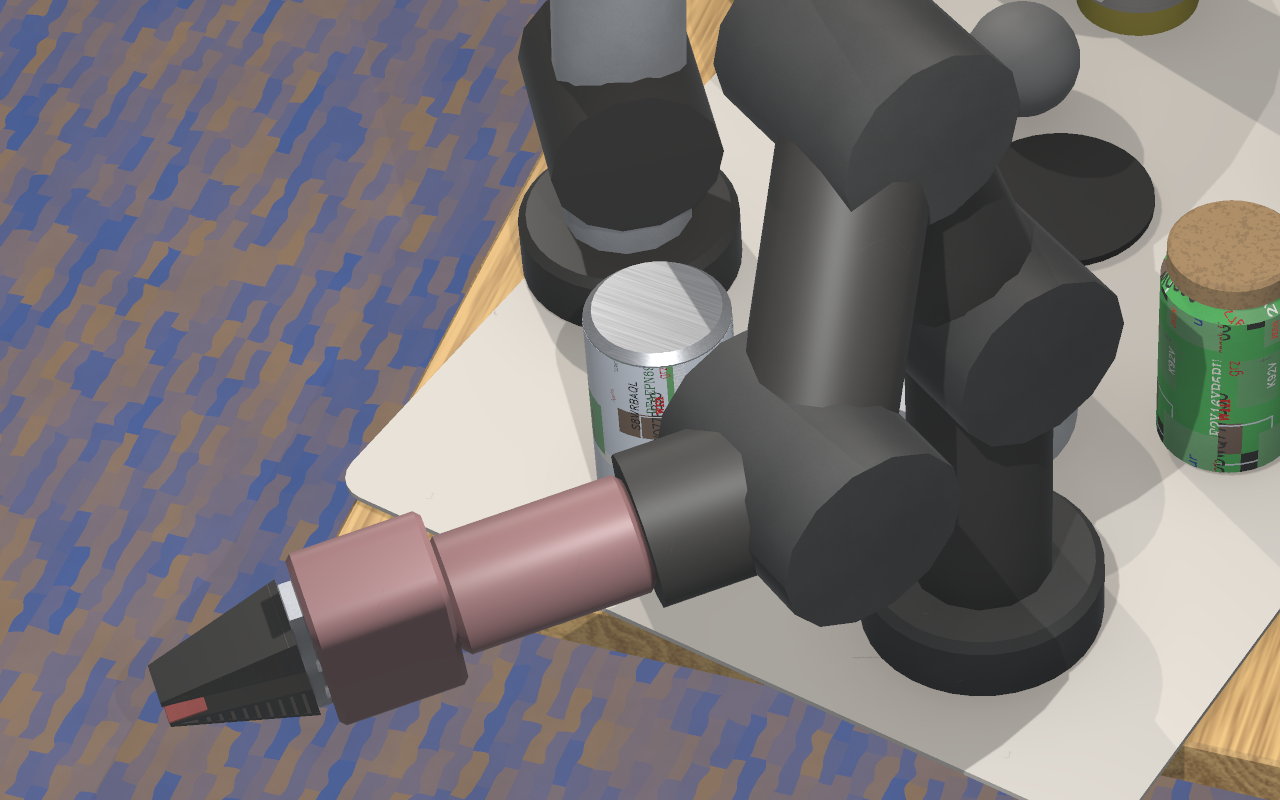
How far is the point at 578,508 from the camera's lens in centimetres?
178.6

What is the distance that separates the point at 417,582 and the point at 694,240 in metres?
0.493

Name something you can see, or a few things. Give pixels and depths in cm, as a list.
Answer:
- coaster (1081, 192): 225.0 cm

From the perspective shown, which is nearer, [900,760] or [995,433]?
[995,433]

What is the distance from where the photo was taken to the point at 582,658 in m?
2.991

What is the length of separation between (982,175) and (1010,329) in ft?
0.304

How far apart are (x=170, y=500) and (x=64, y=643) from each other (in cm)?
13.9

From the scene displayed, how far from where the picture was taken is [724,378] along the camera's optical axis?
5.900 feet

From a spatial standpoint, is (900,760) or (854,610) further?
(900,760)

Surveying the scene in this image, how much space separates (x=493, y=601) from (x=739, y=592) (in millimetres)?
324

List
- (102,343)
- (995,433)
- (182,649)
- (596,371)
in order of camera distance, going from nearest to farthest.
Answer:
(182,649)
(995,433)
(596,371)
(102,343)

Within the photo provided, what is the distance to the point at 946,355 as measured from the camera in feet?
6.205

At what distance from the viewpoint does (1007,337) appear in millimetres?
1882

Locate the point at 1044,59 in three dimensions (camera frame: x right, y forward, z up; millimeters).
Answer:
(196, 2257, 165)

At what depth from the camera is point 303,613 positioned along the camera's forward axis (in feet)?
5.703

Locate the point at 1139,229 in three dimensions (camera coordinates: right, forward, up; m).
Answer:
(0.239, 2.230, 0.082)

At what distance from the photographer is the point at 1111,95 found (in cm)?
230.4

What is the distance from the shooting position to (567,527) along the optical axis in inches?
70.15
